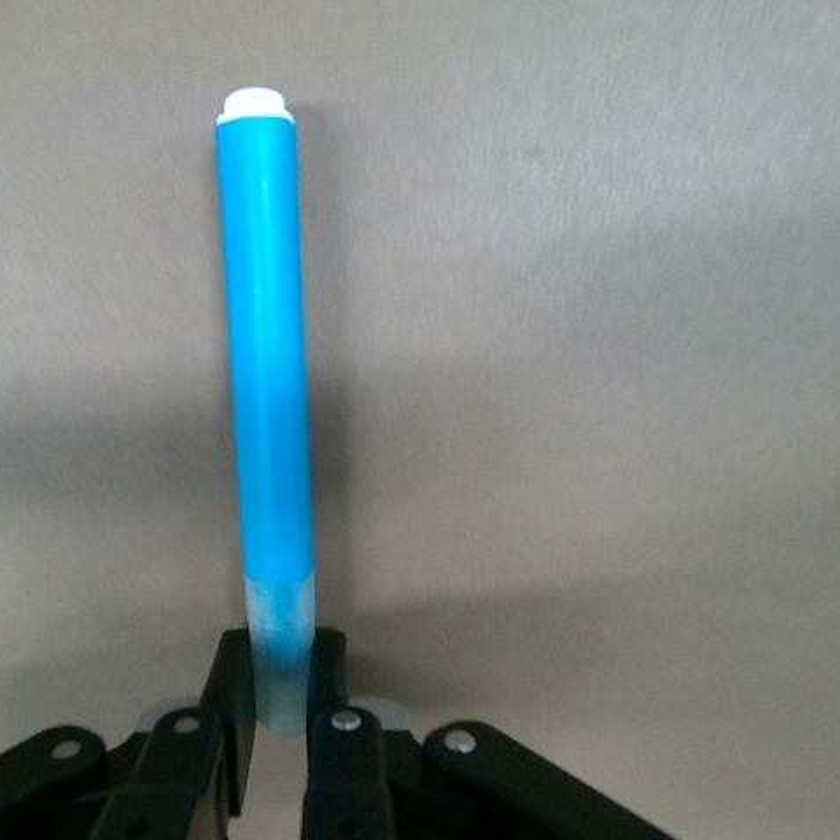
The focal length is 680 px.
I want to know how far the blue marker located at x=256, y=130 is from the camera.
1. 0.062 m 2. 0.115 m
2.
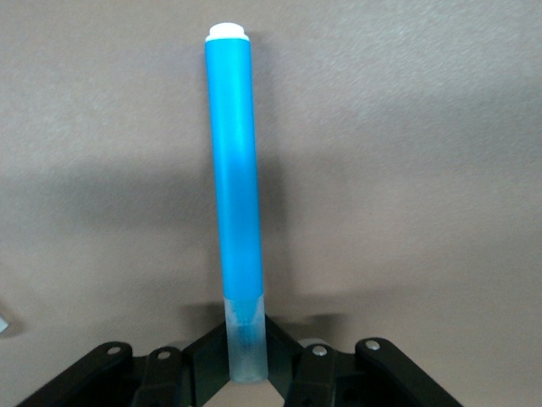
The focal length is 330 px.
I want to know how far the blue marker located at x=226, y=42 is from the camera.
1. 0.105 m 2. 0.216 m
1.
